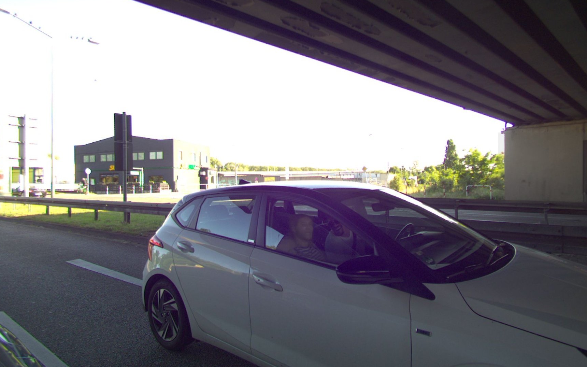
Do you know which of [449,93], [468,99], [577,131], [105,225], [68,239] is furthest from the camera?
[577,131]

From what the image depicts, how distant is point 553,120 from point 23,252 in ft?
84.5

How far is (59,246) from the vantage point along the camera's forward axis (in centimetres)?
783

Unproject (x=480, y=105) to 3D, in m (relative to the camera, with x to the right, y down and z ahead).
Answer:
(9.73, -3.96, 18.05)

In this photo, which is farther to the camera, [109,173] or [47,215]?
[109,173]

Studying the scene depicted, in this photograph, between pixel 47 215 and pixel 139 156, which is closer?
pixel 47 215

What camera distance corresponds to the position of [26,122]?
20.3 m

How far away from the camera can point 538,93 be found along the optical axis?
14.8 meters

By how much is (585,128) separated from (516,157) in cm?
349

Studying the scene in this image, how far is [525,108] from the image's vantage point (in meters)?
20.2

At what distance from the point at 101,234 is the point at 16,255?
7.10 ft

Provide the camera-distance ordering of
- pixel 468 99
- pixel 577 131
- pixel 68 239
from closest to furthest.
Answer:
pixel 68 239
pixel 468 99
pixel 577 131

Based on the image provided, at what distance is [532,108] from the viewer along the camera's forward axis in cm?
1773

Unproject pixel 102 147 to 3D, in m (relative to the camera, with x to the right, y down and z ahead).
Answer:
(-29.03, -5.35, 50.39)

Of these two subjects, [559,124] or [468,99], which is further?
[559,124]

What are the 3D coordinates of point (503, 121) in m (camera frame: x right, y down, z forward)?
(12.68, -3.70, 20.98)

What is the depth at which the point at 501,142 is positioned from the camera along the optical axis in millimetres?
22299

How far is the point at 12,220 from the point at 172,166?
3531 centimetres

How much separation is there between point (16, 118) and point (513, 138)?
101 feet

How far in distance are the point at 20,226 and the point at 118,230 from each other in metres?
5.71

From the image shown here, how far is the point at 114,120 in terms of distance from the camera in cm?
1070

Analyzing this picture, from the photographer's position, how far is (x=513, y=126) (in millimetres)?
21832

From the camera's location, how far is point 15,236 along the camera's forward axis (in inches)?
369
